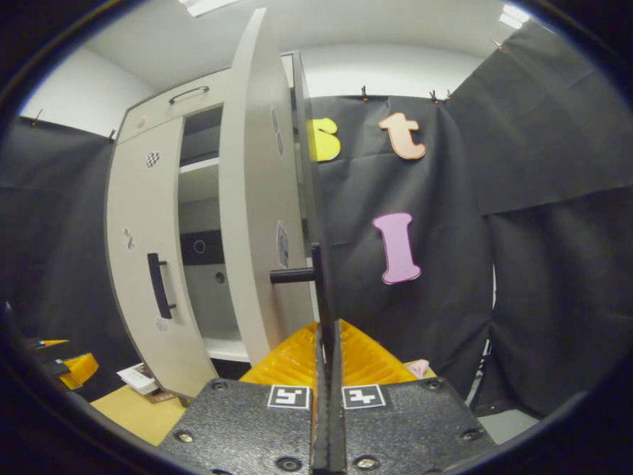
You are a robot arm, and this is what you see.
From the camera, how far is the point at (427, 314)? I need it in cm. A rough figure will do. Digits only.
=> 89
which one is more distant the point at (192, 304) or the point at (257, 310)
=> point at (192, 304)
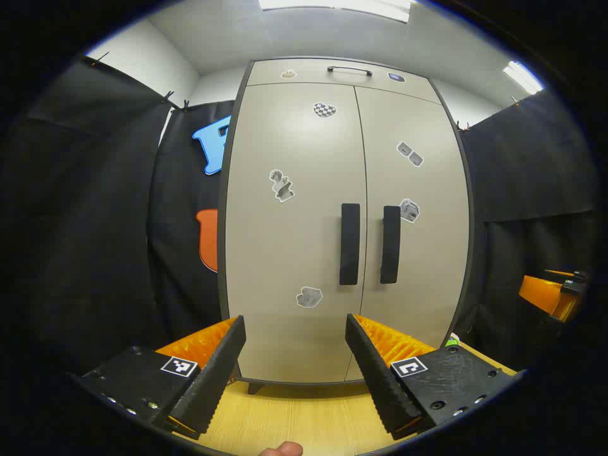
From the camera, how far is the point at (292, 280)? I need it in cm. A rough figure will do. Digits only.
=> 33
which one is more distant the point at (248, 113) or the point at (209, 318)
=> point at (209, 318)
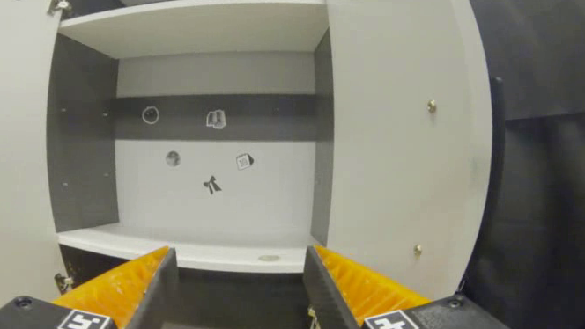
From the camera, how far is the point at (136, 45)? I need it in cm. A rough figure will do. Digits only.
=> 48
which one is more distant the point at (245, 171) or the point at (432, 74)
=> point at (245, 171)
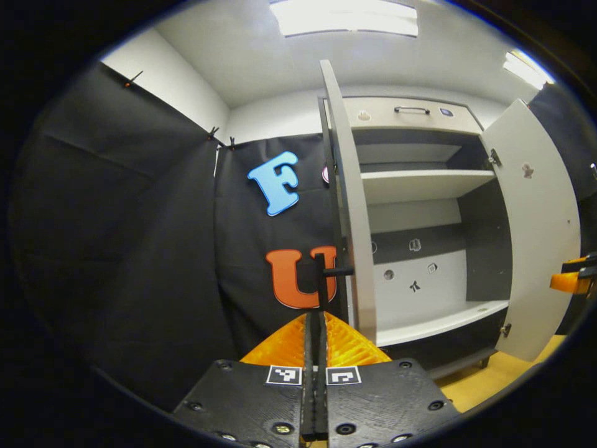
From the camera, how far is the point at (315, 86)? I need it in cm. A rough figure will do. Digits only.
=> 150
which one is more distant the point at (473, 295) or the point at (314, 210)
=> point at (314, 210)
